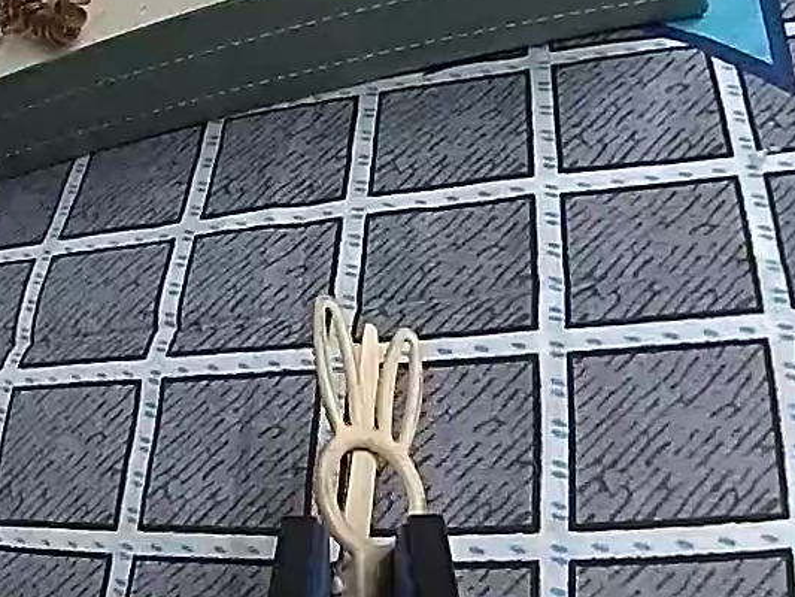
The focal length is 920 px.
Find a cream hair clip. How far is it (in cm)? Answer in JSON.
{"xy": [364, 433], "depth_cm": 14.0}
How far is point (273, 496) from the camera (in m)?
0.17
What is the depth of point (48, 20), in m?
0.28
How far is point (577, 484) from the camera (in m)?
0.15
